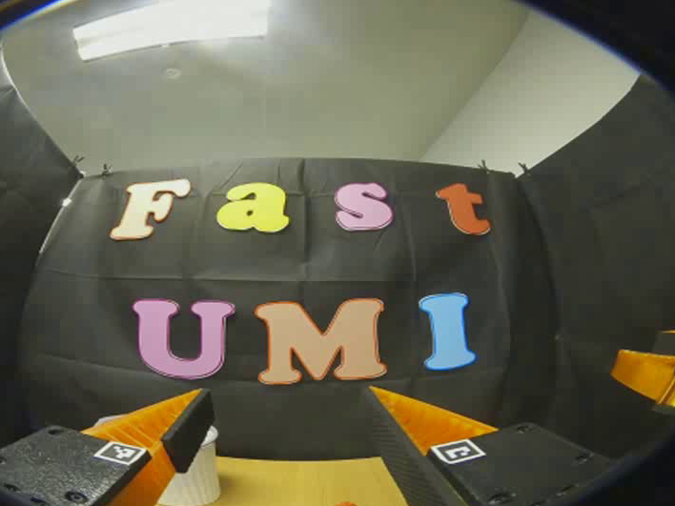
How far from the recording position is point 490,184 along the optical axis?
76.0 centimetres

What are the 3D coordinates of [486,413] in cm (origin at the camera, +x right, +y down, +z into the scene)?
(36.6, 40.4, 54.5)

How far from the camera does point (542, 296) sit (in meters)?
0.627

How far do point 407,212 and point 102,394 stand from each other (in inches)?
33.86

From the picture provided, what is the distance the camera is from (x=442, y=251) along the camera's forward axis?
691 millimetres

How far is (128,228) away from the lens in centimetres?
59.2

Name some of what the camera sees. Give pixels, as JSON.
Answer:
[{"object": "desktop", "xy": [289, 495]}]

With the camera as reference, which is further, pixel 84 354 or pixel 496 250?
pixel 496 250

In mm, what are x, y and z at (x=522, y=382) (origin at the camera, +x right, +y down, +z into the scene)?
(459, 332, 557)

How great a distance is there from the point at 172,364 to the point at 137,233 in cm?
35.2

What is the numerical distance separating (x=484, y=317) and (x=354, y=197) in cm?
44.6

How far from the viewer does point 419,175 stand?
30.22 inches

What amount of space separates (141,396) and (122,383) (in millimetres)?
55

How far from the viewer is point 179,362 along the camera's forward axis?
502mm

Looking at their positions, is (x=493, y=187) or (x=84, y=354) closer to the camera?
(x=84, y=354)

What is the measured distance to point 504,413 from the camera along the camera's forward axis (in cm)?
53.8

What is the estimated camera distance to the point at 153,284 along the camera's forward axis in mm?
555

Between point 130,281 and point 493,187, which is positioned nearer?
point 130,281
